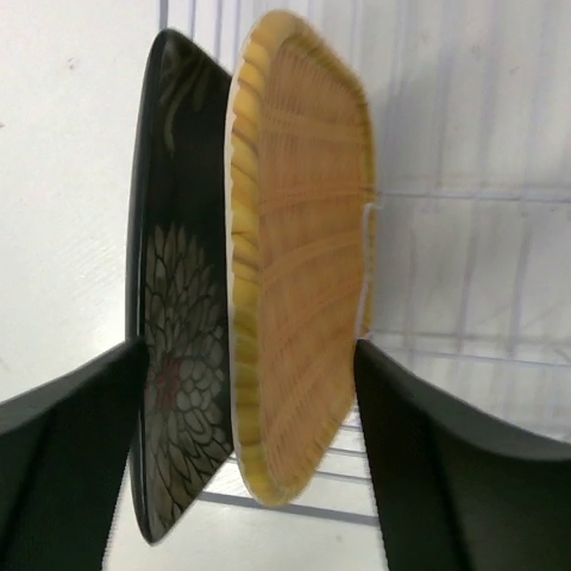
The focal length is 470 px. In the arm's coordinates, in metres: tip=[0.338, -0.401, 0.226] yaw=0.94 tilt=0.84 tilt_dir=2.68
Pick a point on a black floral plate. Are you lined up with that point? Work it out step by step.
Black floral plate: at (193, 440)
Going straight down, the gripper lands at: (248, 343)
Offset right in the picture ≈ -0.037 m
Offset up in the picture ≈ -0.053 m
Picture right, in the arm's axes = (cos(yaw), sin(yaw)) = (cos(0.94), sin(0.94)) = (0.590, 0.808)
Picture up, in the arm's axes = (-sin(yaw), cos(yaw)) = (-0.808, 0.590)
Move = offset right × picture right + offset up × picture up = -0.037 × (0.590, 0.808) + (-0.053) × (-0.808, 0.590) = (0.021, -0.061) m
Goal = tip + move = (0.338, -0.401) + (0.021, -0.061) = (0.359, -0.462) m
Length of the move = √(0.021² + (-0.061)²) = 0.065 m
Lined up (within 0.02 m)? 0.065 ≥ 0.02, so no
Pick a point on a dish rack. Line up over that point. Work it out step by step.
Dish rack: at (510, 110)
Going straight down, the gripper lands at: (248, 343)
Offset right in the picture ≈ 0.133 m
Offset up in the picture ≈ 0.132 m
Picture right, in the arm's axes = (cos(yaw), sin(yaw)) = (cos(0.94), sin(0.94)) = (0.590, 0.808)
Picture up, in the arm's axes = (-sin(yaw), cos(yaw)) = (-0.808, 0.590)
Move = offset right × picture right + offset up × picture up = 0.133 × (0.590, 0.808) + 0.132 × (-0.808, 0.590) = (-0.028, 0.185) m
Goal = tip + move = (0.338, -0.401) + (-0.028, 0.185) = (0.310, -0.216) m
Length of the move = √((-0.028)² + 0.185²) = 0.187 m
Lined up before the move (within 0.02 m)? 0.187 ≥ 0.02, so no
